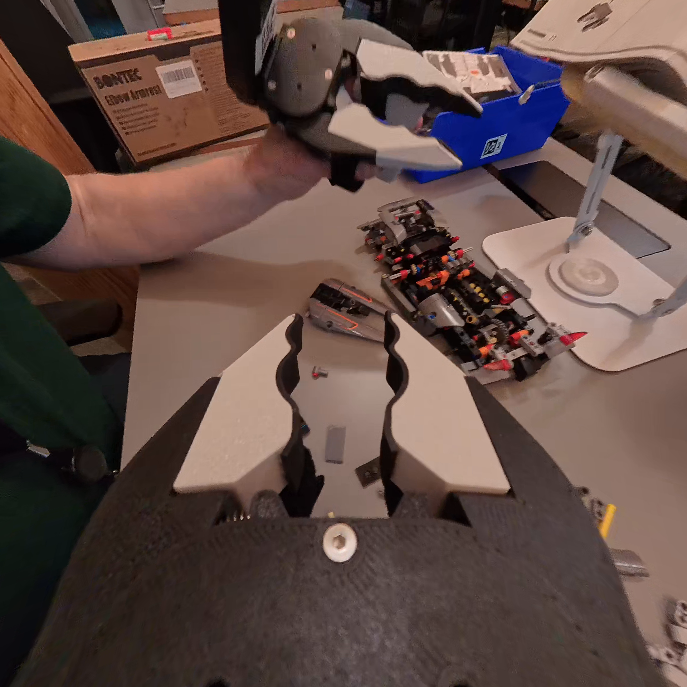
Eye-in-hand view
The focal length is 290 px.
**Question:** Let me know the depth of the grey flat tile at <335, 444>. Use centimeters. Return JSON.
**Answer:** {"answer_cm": 26.2}

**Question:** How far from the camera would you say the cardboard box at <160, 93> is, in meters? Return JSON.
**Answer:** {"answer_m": 0.492}

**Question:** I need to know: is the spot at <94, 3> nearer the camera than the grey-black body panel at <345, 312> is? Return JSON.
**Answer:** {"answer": false}

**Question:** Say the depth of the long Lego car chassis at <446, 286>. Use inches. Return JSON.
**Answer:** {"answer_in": 12.6}

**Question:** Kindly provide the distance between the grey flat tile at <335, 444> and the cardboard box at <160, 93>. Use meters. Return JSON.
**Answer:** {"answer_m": 0.645}

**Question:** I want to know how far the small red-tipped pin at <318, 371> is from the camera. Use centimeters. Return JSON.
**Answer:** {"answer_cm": 30.0}

